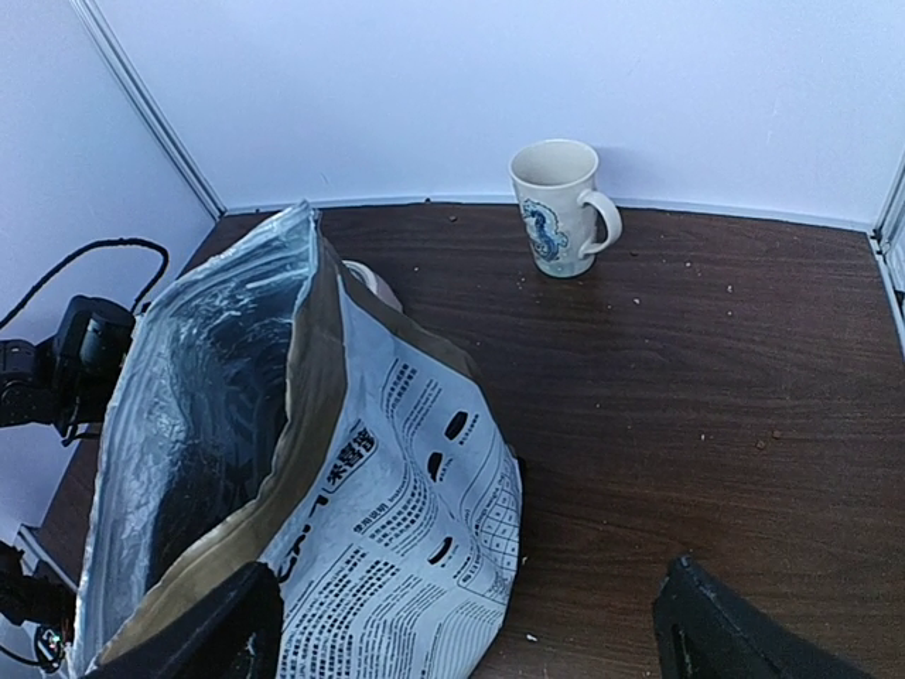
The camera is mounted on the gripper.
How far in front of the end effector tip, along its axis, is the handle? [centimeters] About 39.2 centimetres.
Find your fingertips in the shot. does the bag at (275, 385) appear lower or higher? Higher.
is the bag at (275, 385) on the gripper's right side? Nope.
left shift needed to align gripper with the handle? Nope.
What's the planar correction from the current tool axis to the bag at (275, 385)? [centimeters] Left: 12.0 centimetres, then down: 5.8 centimetres.
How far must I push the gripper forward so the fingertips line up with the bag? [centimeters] About 19.1 centimetres.
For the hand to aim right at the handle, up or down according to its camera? Up.
